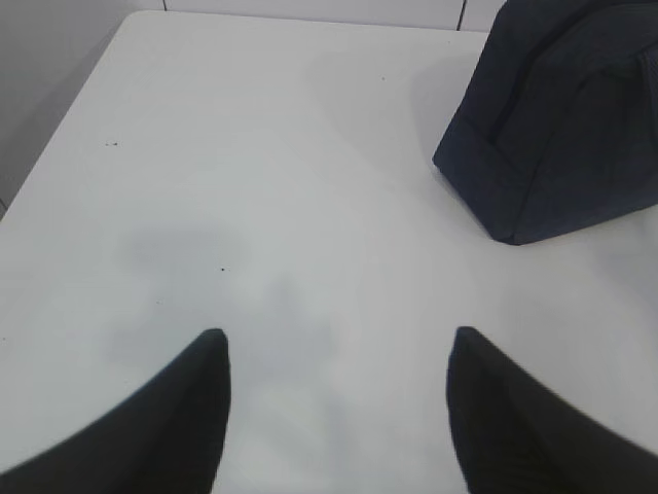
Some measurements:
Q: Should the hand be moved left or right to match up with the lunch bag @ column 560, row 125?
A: Right.
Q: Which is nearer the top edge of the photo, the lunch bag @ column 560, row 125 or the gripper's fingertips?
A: The lunch bag @ column 560, row 125.
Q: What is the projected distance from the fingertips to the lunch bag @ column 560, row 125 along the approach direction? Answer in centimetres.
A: 27.0 centimetres.
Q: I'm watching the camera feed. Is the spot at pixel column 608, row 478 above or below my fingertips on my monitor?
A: Below.
